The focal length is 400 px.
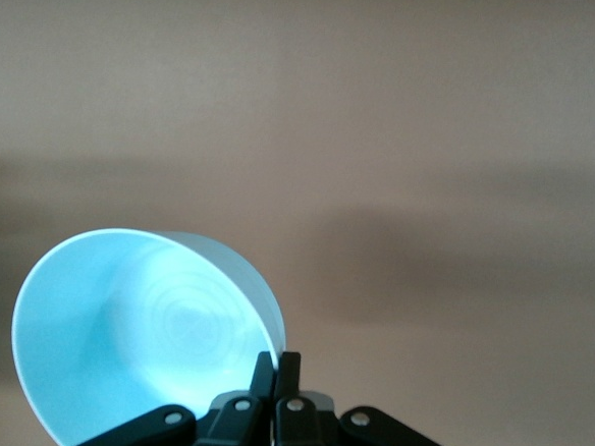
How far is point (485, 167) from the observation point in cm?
36.3

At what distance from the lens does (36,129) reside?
427 millimetres

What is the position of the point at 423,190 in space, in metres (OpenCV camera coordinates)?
(0.121, -0.031, 0.378)

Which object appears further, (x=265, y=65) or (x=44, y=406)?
(x=265, y=65)

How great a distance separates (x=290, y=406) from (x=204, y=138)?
329mm

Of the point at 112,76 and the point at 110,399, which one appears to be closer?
the point at 110,399

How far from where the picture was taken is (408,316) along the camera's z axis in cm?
41.0

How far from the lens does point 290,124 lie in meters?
0.383

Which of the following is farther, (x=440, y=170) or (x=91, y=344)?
(x=440, y=170)

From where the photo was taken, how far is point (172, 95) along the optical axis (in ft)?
1.294

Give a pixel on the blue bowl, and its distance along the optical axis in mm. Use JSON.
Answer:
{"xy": [141, 333], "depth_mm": 199}

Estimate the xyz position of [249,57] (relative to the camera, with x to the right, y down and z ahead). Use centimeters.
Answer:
(-4.5, -15.6, 37.4)

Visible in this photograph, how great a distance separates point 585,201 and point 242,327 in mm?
343

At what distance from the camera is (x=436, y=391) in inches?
16.76

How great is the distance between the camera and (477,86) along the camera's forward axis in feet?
1.144

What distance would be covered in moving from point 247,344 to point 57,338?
0.278 feet

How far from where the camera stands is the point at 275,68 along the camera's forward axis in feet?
1.223

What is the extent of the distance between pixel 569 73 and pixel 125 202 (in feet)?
1.455
